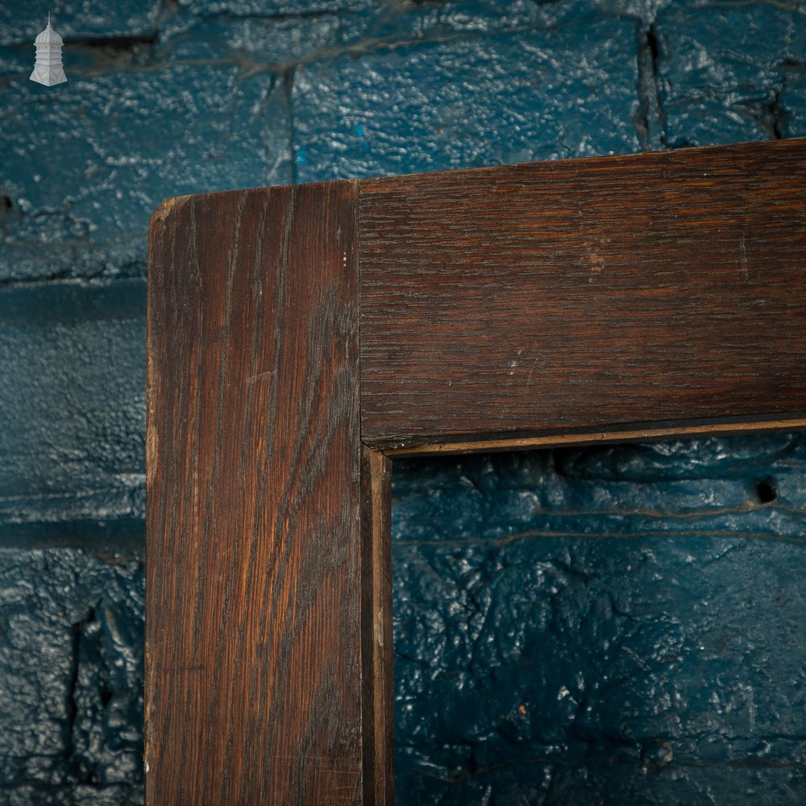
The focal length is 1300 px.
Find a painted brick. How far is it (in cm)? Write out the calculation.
Location: (468, 101)
Edge pixels: (294, 126), (635, 80)
Apparent span = √((635 - 294)² + (126 - 80)²) = 344 px
Physical span ≈ 16.5 cm
Depth = focal length × physical span / apparent span = 1300 × 16.5 / 344 = 62.4 cm
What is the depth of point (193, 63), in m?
0.65
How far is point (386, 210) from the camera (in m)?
0.46
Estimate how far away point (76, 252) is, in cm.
64.2
